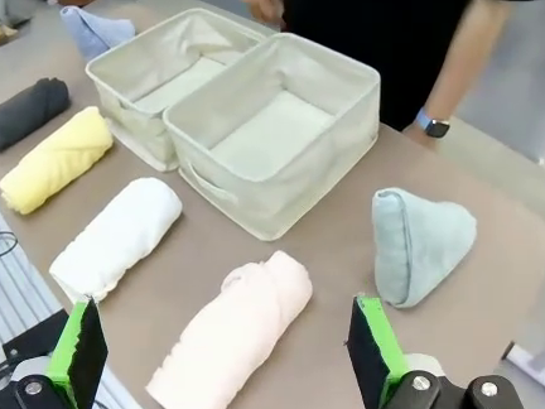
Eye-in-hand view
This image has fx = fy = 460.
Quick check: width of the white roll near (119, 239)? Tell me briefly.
Somewhere near 3.5 inches.
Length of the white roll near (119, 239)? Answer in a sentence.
That's around 8.4 inches.
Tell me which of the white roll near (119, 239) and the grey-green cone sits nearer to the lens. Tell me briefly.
Closer: the grey-green cone
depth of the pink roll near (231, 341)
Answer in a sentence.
Its depth is about 19.6 inches.
